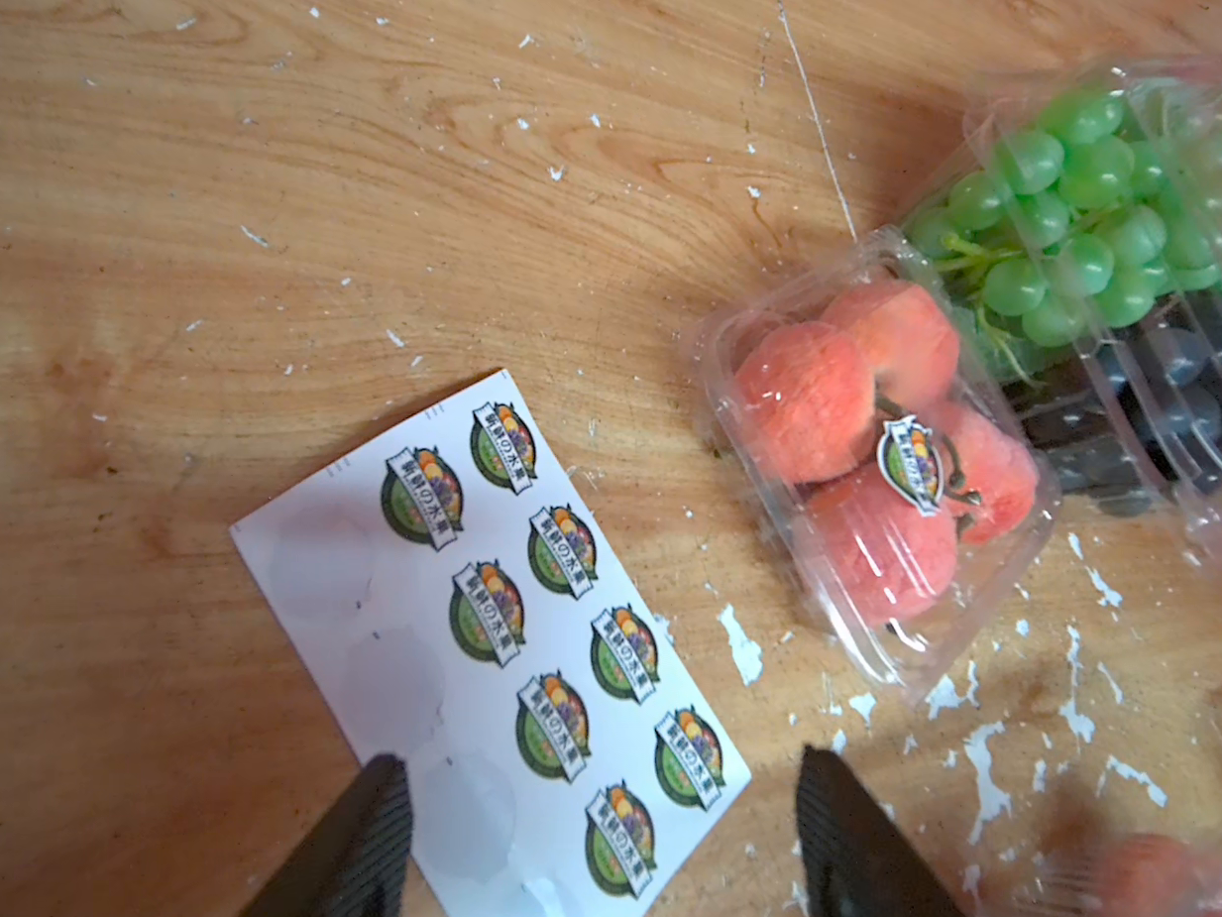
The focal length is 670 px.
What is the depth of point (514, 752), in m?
0.15
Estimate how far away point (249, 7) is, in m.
0.18
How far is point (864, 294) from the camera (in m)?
0.20
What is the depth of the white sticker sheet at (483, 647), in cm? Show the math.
Actual size ≈ 12.0 cm
Edge pixels: (363, 444), (642, 916)
Apparent size = √((642 − 363)² + (916 − 444)²) = 548 px
Distance = focal length × actual size / apparent size = 670 × 12.0 / 548 = 14.7 cm
